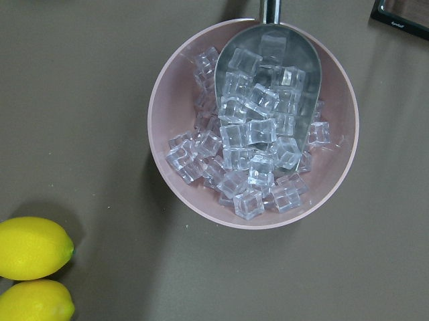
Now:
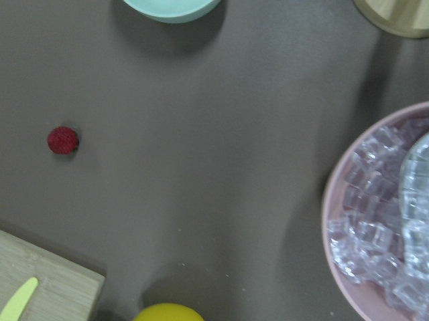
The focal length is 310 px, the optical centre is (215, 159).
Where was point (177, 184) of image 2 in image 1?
[48, 110]
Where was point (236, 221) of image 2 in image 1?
[104, 144]
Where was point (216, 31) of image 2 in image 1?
out of view
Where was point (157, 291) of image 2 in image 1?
[26, 211]
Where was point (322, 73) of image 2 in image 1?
[183, 14]
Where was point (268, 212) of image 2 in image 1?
[133, 137]
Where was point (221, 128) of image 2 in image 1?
[91, 59]
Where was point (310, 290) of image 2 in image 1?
[169, 207]
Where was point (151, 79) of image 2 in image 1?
[26, 12]
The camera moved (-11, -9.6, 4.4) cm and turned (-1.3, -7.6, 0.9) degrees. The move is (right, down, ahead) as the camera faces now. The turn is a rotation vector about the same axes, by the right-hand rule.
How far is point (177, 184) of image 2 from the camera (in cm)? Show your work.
Same point in image 1: (48, 110)
Lens distortion: small
Without the rotation = (48, 110) rotated by (1.3, 7.6, -0.9) degrees = (97, 108)
Parallax in x = 97 - 177 = -80 px
Pixels from centre = 97 - 215 = -118 px
Depth = (focal length * move right - pixels from centre * move ahead) / parallax = (310 * (-11) - (-118) * 4.4) / (-80) = (-3410 - (-519.2)) / (-80) = -2890.8 / (-80) = 36.1 cm
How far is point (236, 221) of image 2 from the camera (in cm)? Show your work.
Same point in image 1: (104, 144)
Lens distortion: small
Without the rotation = (104, 144) rotated by (1.3, 7.6, -0.9) degrees = (148, 139)
Parallax in x = 148 - 236 = -88 px
Pixels from centre = 148 - 215 = -67 px
Depth = (focal length * move right - pixels from centre * move ahead) / parallax = (310 * (-11) - (-67) * 4.4) / (-88) = (-3410 - (-294.8)) / (-88) = -3115.2 / (-88) = 35.4 cm
